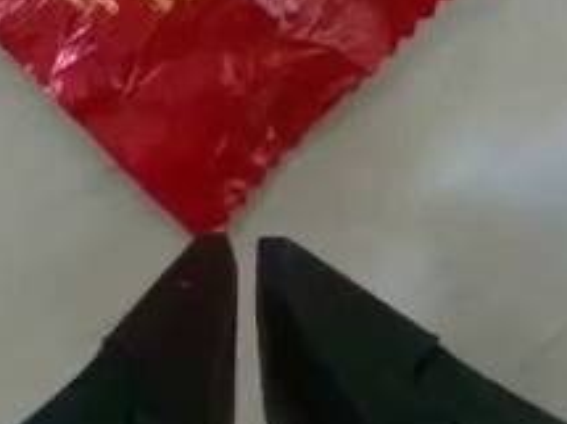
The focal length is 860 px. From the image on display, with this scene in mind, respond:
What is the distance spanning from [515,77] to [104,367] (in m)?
0.09

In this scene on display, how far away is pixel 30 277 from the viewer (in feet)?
0.43

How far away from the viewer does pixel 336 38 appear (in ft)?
0.41

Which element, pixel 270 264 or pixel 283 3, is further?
pixel 283 3

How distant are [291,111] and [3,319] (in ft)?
0.18

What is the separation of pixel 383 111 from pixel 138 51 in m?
0.04

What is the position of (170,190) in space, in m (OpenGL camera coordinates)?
(-0.017, 0.003, -0.126)

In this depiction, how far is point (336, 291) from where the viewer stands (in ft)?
0.30

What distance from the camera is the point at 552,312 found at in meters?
0.14

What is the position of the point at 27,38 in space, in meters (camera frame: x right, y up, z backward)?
(-0.038, 0.026, -0.122)

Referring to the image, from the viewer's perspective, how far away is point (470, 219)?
13.6 centimetres

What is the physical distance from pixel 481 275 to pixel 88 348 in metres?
0.06

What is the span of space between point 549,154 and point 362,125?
29 millimetres

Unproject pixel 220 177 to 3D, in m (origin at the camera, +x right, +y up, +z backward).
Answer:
(-0.010, 0.005, -0.127)

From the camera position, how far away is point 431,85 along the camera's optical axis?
0.13 meters

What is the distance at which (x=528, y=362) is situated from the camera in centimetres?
13.8

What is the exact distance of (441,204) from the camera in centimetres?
13.5

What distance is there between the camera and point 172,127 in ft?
0.41

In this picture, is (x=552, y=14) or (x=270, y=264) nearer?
(x=270, y=264)
